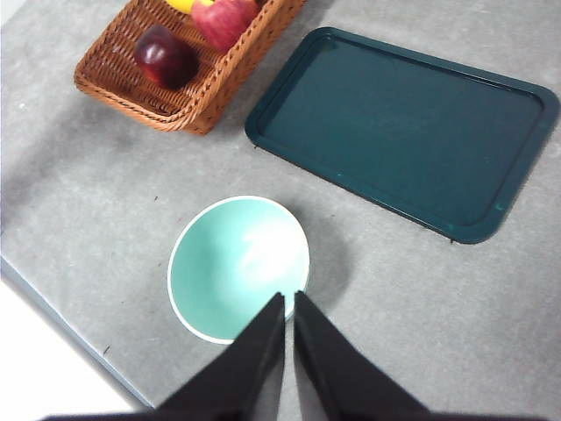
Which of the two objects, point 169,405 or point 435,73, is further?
point 435,73

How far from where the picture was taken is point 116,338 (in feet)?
1.242

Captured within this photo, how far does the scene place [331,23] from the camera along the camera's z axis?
462 mm

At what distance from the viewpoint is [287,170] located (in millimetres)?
402

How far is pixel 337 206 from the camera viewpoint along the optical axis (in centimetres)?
37.1

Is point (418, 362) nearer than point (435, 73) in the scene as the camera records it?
Yes

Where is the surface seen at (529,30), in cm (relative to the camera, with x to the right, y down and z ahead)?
(23.7, -17.6, 38.8)

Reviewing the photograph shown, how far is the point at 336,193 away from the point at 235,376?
31.0cm

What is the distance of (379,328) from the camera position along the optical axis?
1.047 feet

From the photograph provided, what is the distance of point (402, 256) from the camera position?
336mm

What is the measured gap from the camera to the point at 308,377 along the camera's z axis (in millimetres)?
90

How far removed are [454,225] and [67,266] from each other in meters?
0.392

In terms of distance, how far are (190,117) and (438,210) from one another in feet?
0.803

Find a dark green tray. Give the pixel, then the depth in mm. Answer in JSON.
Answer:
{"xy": [412, 131], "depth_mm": 377}

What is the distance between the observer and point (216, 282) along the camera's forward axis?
36.4 centimetres

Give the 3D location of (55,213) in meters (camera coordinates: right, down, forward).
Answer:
(-0.270, 0.005, 0.463)

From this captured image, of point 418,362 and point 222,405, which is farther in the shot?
point 418,362

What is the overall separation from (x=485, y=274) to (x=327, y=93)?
0.235 m
